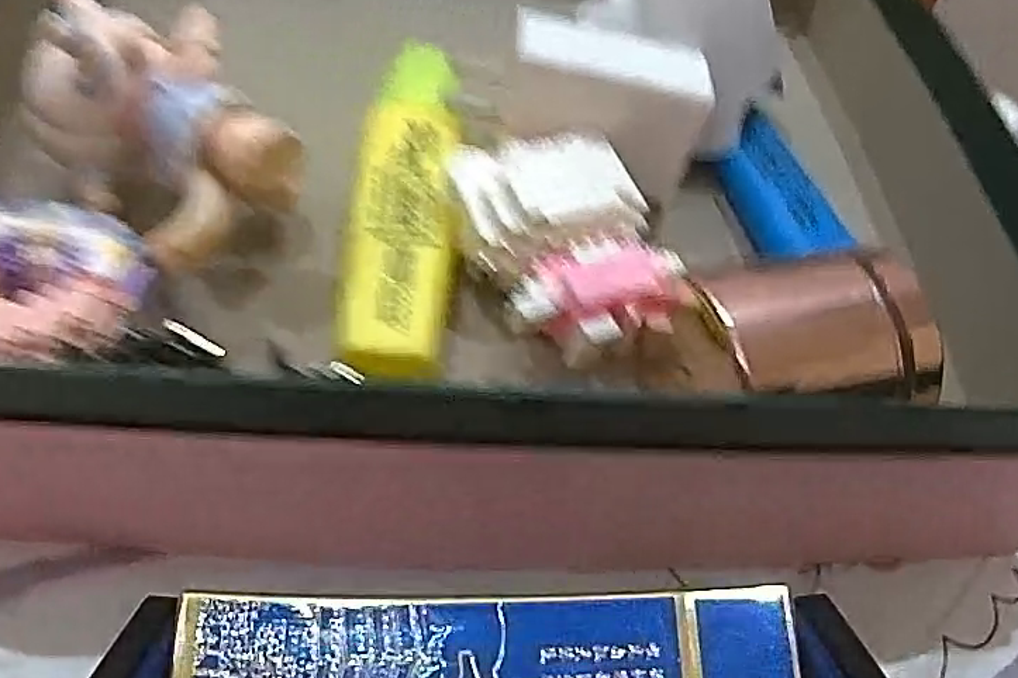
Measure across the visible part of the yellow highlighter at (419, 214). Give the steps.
True size: about 2.7 cm
Endpoints: (349, 205), (462, 220)
Size in pixels = sqrt((462 - 349)^2 + (220 - 205)^2) = 114 px
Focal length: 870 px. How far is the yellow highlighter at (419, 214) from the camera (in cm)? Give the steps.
Depth = focal length * true size / size in pixels = 870 * 2.7 / 114 = 20.6 cm
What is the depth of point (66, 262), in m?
0.17
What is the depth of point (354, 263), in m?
0.19
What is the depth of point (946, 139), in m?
0.22
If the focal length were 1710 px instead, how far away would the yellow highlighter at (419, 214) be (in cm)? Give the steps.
Depth = focal length * true size / size in pixels = 1710 * 2.7 / 114 = 40.5 cm
